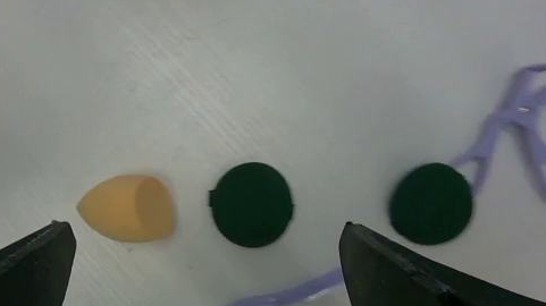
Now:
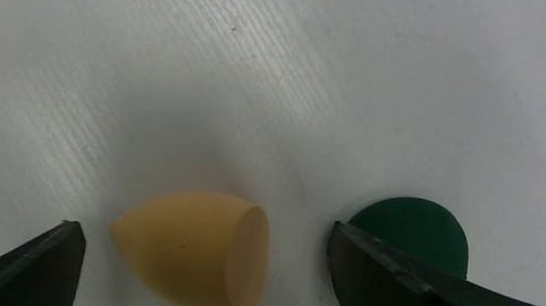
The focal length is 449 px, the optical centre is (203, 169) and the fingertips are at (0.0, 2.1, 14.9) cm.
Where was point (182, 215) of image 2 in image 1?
[111, 190]
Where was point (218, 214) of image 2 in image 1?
[127, 186]
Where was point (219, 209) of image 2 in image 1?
[128, 184]
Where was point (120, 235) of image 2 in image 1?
[84, 208]
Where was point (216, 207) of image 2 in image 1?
[127, 184]
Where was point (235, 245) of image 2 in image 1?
[138, 204]
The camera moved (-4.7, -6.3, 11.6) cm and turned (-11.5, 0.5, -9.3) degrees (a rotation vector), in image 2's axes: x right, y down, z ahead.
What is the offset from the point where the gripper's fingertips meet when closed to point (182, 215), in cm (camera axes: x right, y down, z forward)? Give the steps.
In image 1: (111, 190)
Lens distortion: small
With the camera's turn undone = (111, 190) rotated by (11.5, -0.5, 9.3) degrees = (111, 84)
Disparity in y = 84 - 215 = -131 px
Pixels from centre = 84 - 169 = -85 px
Depth = (focal length · move down - pixels from centre · move ahead) / disparity = (449 · (-6.3) - (-85) · 11.6) / (-131) = (-2828.7 - (-986)) / (-131) = -1842.7 / (-131) = 14.1 cm
Right of the camera = (x - centre x) · depth / focal length = (182 - 203) · 14.1 / 449 = -0.7 cm
Down from the camera = (y - centre y) · depth / focal length = (215 - 169) · 14.1 / 449 = 1.4 cm
From the fingertips = (right, down, depth) - fingertips = (-0.7, 1.4, 14.1) - (0.0, 2.1, 14.9) = (-0.7, -0.7, -0.8) cm
Between the fingers? maybe
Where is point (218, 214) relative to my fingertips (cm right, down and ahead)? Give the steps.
In image 1: (127, 186)
Lens distortion: small
With the camera's turn undone = (127, 186) rotated by (11.5, -0.5, 9.3) degrees = (127, 82)
Disparity in y = 82 - 214 = -132 px
Pixels from centre = 82 - 169 = -87 px
Depth = (focal length · move down - pixels from centre · move ahead) / disparity = (449 · (-6.3) - (-87) · 11.6) / (-132) = (-2828.7 - (-1009.2)) / (-132) = -1819.5 / (-132) = 13.8 cm
Right of the camera = (x - centre x) · depth / focal length = (218 - 203) · 13.8 / 449 = 0.5 cm
Down from the camera = (y - centre y) · depth / focal length = (214 - 169) · 13.8 / 449 = 1.4 cm
From the fingertips = (right, down, depth) - fingertips = (0.5, 1.4, 13.8) - (0.0, 2.1, 14.9) = (0.5, -0.7, -1.1) cm
Between the fingers? maybe
